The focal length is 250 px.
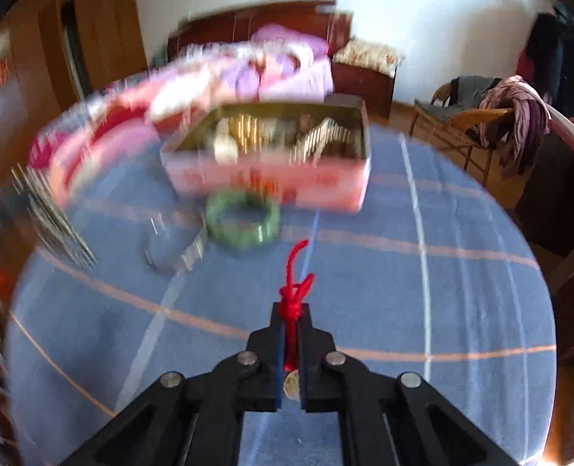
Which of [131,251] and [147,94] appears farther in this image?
[147,94]

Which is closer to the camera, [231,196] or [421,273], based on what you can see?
[421,273]

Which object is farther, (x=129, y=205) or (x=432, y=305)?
(x=129, y=205)

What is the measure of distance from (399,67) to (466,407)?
249.0 cm

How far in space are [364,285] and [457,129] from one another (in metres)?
1.04

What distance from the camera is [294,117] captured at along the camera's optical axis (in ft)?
1.01

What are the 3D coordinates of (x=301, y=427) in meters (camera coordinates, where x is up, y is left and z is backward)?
(-0.102, -0.008, -0.100)

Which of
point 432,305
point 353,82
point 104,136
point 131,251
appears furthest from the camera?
point 353,82

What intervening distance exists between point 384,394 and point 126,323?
0.567ft

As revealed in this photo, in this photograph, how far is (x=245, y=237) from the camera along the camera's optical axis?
18.3 cm

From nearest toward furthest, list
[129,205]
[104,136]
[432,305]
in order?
[432,305], [129,205], [104,136]

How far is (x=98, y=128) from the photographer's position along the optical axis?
62.6cm

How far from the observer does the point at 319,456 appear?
8.6cm

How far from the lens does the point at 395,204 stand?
21.0 centimetres

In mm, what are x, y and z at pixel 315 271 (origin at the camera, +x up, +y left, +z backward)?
(-27, -20, -170)

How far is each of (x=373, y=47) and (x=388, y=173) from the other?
203.7 centimetres

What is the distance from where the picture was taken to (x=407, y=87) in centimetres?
181.4

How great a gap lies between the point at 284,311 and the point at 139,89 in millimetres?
1119

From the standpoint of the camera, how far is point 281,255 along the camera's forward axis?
182 mm

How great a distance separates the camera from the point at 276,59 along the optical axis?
3.542 ft

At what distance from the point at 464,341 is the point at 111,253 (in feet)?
0.98

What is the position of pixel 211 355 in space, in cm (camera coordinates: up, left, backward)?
(-7.4, 4.7, -13.2)

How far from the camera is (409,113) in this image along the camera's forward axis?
1.93m
